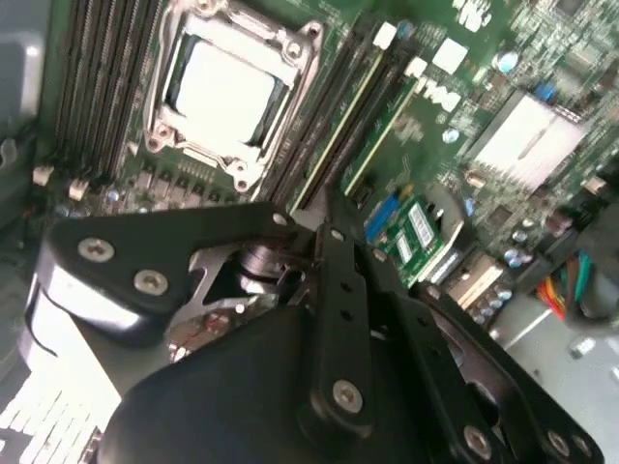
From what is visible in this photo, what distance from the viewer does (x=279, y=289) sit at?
0.116 metres

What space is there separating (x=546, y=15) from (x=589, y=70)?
39 millimetres

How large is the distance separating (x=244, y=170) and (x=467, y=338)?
0.158 metres

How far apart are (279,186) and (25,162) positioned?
0.151 m

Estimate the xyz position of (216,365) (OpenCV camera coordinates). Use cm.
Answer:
(-1.6, 2.4, 6.8)

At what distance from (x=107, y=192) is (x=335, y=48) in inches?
6.22

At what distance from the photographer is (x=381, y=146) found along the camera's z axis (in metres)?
0.222

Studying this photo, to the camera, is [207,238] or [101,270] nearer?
[101,270]

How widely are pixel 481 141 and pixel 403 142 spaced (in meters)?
0.042

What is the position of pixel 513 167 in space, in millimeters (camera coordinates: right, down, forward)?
(115, -34, 214)

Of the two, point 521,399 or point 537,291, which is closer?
point 521,399

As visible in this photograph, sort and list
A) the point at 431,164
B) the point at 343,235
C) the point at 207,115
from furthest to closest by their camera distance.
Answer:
the point at 431,164, the point at 207,115, the point at 343,235

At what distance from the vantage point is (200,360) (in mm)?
68

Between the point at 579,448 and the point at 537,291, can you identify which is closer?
the point at 579,448

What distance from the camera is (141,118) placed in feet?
0.704

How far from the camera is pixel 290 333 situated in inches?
3.27

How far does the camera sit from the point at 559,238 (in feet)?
0.784

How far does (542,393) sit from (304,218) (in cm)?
8.6

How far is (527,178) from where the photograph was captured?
8.57 inches

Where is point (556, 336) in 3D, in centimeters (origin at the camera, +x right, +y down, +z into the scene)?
(15.6, 6.8, 23.8)

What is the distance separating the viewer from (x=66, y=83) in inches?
7.99

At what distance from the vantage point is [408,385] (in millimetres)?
81

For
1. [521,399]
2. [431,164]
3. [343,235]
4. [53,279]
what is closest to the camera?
[53,279]
